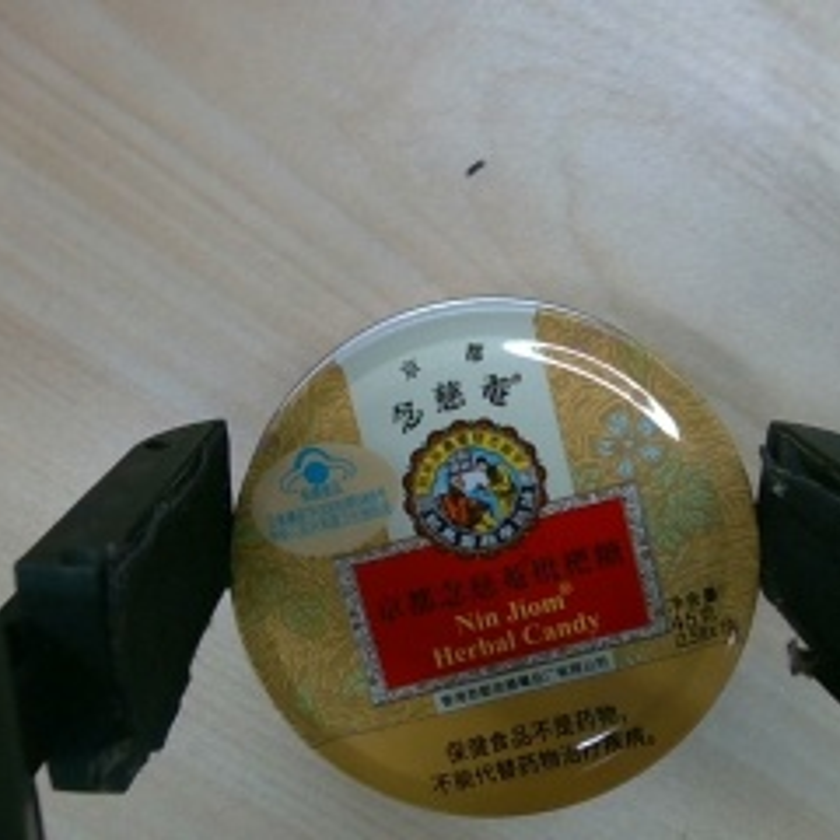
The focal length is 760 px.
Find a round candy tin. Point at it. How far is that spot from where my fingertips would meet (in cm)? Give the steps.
Where the fingertips would meet: at (486, 463), depth ~ 11.2 cm
Round candy tin: at (495, 561), depth ~ 8.7 cm
Forward = object depth - fingertip depth = 8.7 - 11.2 = -2.5 cm
Right of the fingertips ~ -0.1 cm
Down from the fingertips ~ 1.0 cm
Distance = sqrt(forward**2 + right**2 + down**2) = sqrt((-2.5)**2 + (-0.1)**2 + 1.0**2) = 2.7 cm
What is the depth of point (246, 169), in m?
0.118
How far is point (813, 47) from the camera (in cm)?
11.4
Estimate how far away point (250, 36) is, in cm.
11.5
